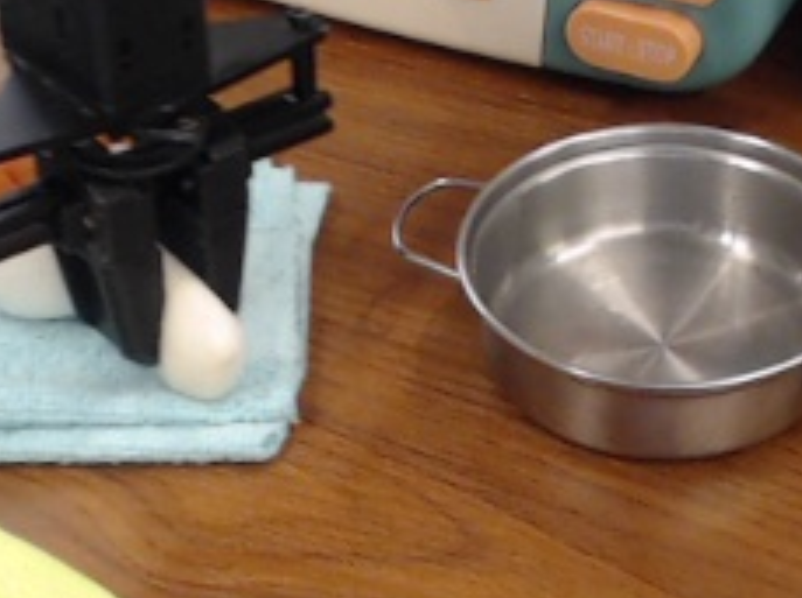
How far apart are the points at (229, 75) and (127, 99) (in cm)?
2.8
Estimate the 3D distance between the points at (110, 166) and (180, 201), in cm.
3.0
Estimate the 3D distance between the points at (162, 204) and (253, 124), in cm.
3.0
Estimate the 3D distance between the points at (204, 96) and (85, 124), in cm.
4.1
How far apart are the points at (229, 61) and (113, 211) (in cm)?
4.5
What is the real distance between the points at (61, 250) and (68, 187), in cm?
2.8
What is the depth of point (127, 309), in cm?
48.8
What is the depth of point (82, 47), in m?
0.46
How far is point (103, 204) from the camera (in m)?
0.47
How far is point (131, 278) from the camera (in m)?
0.48
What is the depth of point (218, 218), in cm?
49.2
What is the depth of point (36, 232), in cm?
47.1
